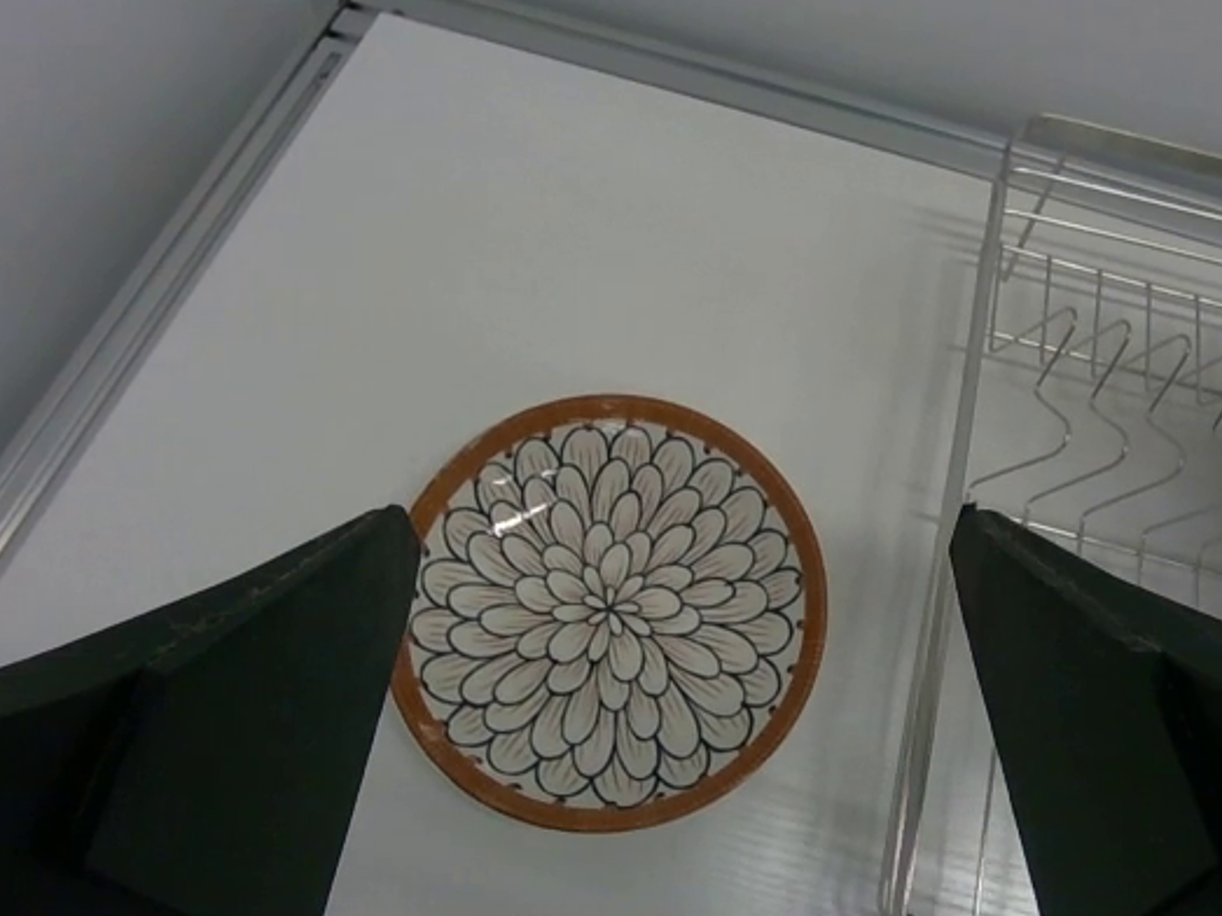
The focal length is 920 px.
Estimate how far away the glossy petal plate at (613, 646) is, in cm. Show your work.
Actual size ≈ 20.3 cm
Edges: (590, 831), (637, 397)
Apparent size = √((637 − 590)² + (831 − 397)²) = 437 px
Depth = focal length × actual size ÷ apparent size = 920 × 20.3 ÷ 437 = 42.7 cm
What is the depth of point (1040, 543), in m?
0.12
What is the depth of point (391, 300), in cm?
52.4
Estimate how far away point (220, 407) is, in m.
0.49
